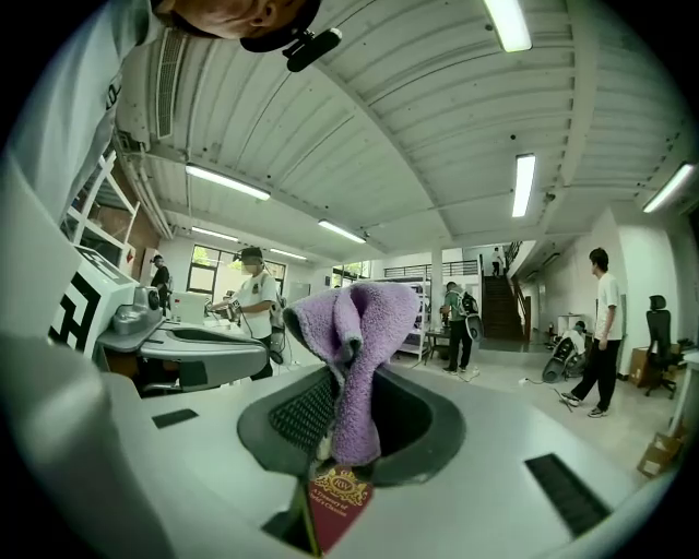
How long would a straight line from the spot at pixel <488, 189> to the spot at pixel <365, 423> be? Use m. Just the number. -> 3.53
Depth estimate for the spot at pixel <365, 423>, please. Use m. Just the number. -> 0.08
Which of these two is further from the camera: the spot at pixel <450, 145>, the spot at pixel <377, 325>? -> spot at pixel <450, 145>
